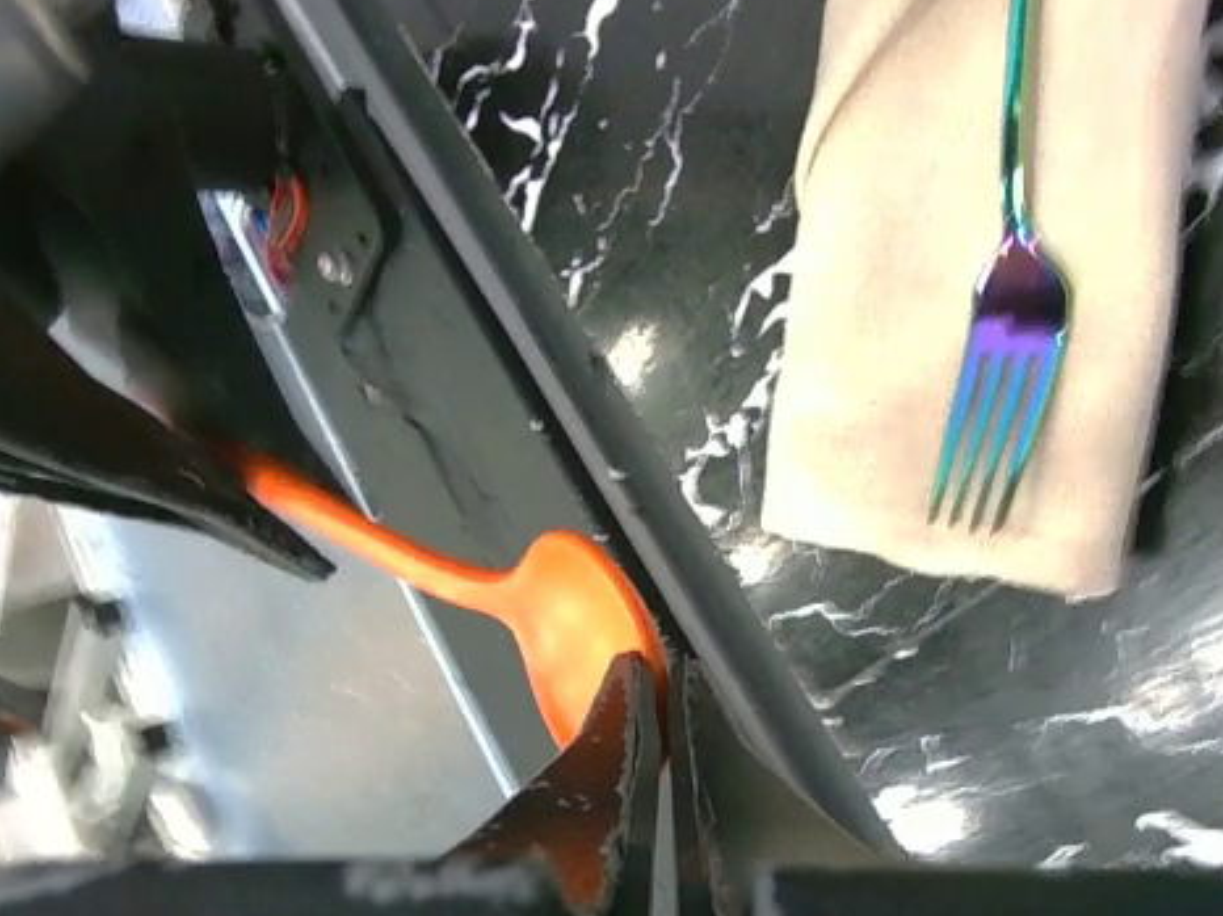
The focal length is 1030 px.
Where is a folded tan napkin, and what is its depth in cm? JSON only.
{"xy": [904, 290], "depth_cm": 23.4}
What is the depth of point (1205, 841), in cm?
23.0
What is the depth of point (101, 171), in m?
0.156
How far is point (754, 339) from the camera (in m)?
0.295
